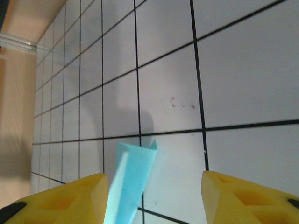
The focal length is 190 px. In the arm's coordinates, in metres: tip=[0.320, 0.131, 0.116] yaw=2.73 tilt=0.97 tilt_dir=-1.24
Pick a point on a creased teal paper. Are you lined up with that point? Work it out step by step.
Creased teal paper: at (132, 179)
Going straight down, the gripper lands at: (236, 165)
Gap right in the picture: about -0.142 m
Gap up in the picture: about -0.025 m
Picture right, in the arm's axes = (cos(yaw), sin(yaw)) = (cos(2.73), sin(2.73)) = (-0.916, 0.400)
Picture up, in the arm's axes = (-sin(yaw), cos(yaw)) = (-0.400, -0.916)
Move = gap right * picture right + gap up * picture up = -0.142 * (-0.916, 0.400) + (-0.025) * (-0.400, -0.916) = (0.140, -0.034) m
New position = tip + move = (0.320, 0.131) + (0.140, -0.034) = (0.460, 0.097) m
Length of the move = sqrt(0.140^2 + (-0.034)^2) = 0.144 m
Lined up (within 0.02 m)? 0.144 >= 0.02, so no
